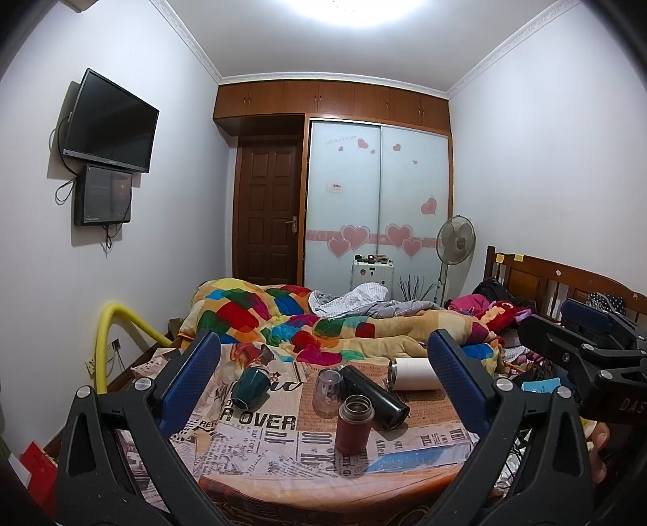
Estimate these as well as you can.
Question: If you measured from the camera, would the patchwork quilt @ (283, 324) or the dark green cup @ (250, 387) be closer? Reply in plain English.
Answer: Measured from the camera, the closer of the patchwork quilt @ (283, 324) and the dark green cup @ (250, 387) is the dark green cup.

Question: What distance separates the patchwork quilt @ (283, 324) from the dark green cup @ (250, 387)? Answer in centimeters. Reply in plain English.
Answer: Taking depth into account, the patchwork quilt @ (283, 324) and the dark green cup @ (250, 387) are 64.4 cm apart.

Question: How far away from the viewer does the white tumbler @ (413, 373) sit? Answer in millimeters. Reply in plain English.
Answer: Seen from the camera, the white tumbler @ (413, 373) lies at a depth of 511 mm.

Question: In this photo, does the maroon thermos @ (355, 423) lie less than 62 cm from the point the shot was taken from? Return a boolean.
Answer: true

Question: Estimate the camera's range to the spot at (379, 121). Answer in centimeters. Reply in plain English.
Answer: The spot at (379, 121) is at a depth of 218.5 cm.

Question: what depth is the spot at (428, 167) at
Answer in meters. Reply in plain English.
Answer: Relative to the camera, the spot at (428, 167) sits at a depth of 2.289 m.

